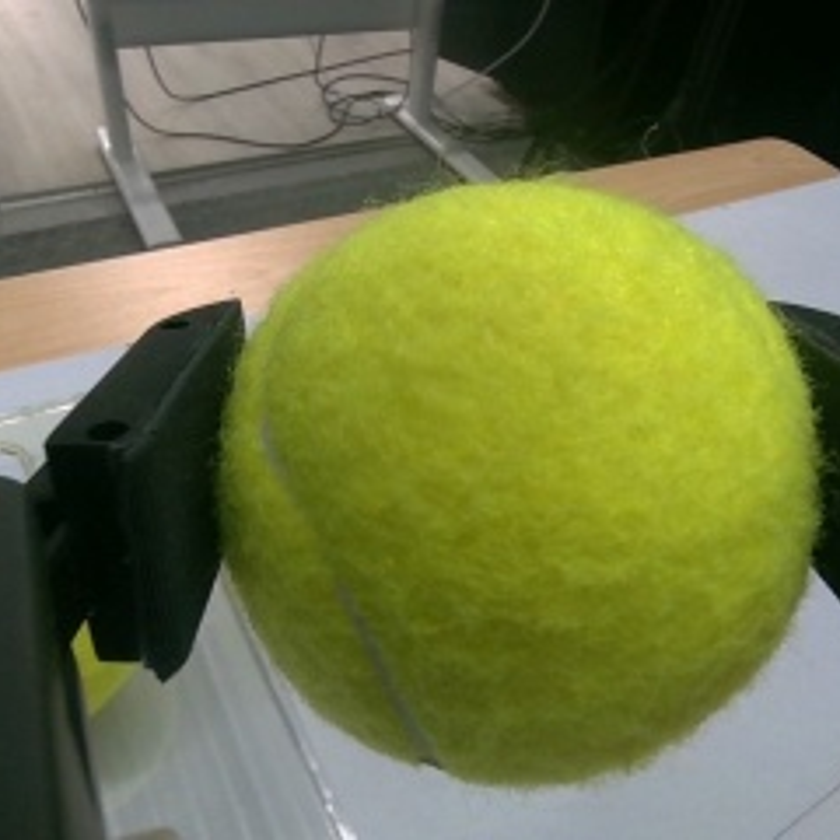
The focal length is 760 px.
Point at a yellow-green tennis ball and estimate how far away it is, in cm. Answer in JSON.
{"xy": [519, 463], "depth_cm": 7.2}
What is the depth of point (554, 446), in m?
0.072
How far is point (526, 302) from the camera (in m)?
0.075
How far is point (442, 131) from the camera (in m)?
2.030
